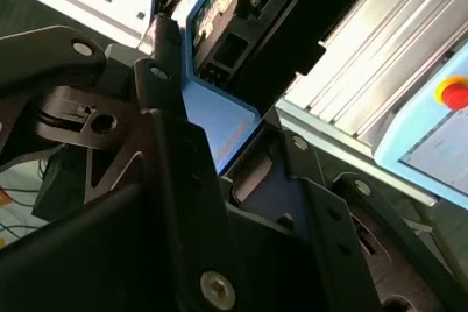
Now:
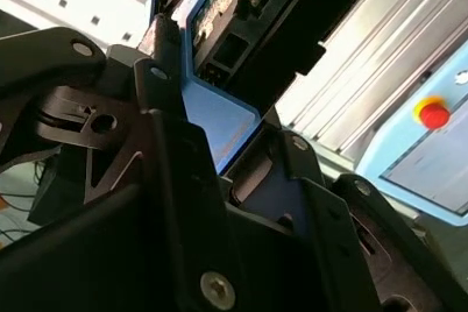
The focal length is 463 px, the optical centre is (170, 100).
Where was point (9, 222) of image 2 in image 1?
[13, 218]
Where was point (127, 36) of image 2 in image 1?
[141, 16]
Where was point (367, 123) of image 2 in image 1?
[386, 106]
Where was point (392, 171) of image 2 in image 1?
[412, 155]
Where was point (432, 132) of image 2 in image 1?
[454, 113]
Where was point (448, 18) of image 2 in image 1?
out of view
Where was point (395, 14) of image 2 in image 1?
out of view
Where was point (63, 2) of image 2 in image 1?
out of view
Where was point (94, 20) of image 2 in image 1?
out of view
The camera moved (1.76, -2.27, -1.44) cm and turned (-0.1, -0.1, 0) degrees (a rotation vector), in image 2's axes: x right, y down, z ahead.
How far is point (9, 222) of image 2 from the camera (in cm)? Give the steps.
In image 1: (13, 218)
Lens distortion: small
Without the rotation = (13, 218) rotated by (0.1, 0.1, 0) degrees = (14, 217)
Parallax in x = 14 - 9 = 5 px, too small to triangulate
Estimated depth ≈ 164.5 cm
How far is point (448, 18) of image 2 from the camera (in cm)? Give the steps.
In image 1: out of view, so can't triangulate
Estimated depth ≈ 50.7 cm
